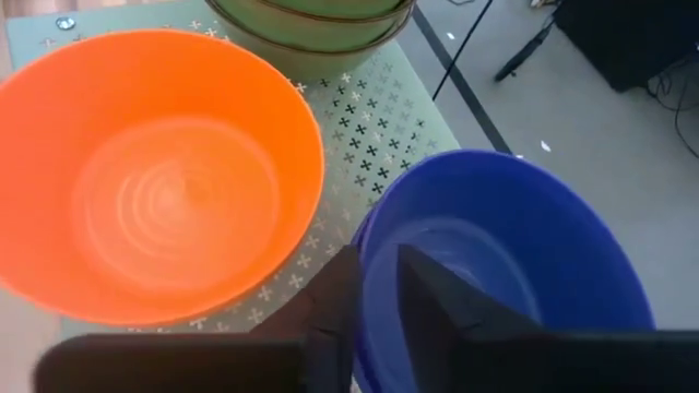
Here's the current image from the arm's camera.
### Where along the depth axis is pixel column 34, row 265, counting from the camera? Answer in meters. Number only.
0.118

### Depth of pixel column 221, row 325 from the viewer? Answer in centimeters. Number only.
15.9

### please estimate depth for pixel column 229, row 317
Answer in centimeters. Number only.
15.9

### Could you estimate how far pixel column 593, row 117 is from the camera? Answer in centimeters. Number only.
136.2

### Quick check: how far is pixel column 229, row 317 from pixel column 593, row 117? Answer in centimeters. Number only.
161.2

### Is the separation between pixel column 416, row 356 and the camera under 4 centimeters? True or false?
False

